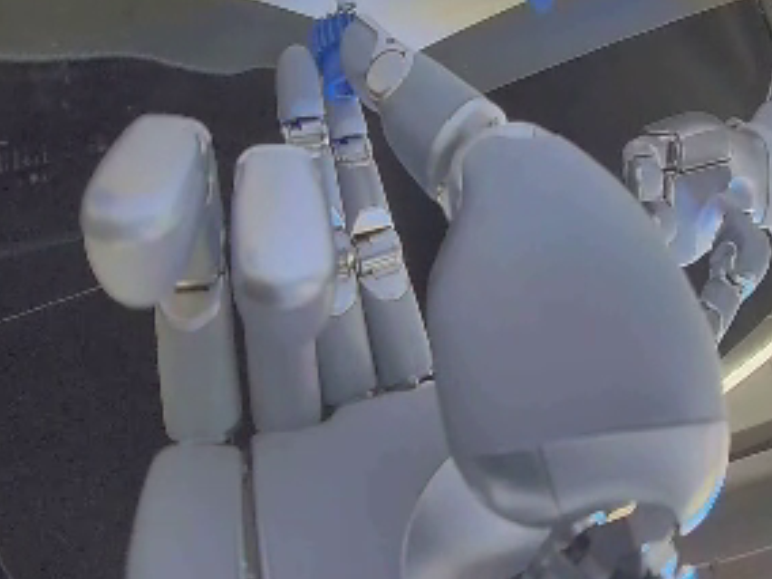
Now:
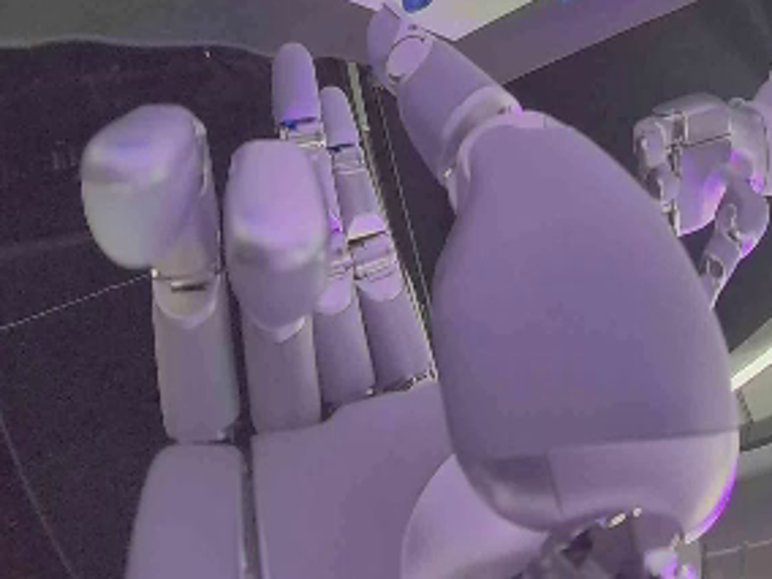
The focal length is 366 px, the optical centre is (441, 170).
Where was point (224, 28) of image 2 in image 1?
[123, 38]
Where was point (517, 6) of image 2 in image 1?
[485, 17]
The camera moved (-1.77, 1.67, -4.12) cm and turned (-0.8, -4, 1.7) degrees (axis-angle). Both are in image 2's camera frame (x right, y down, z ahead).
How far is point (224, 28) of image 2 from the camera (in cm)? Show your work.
Same point in image 1: (123, 38)
Lens distortion: too large to triangulate
Depth: about 17.7 cm
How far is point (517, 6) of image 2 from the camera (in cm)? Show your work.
Same point in image 1: (485, 17)
Lens distortion: too large to triangulate
Depth: about 32.3 cm
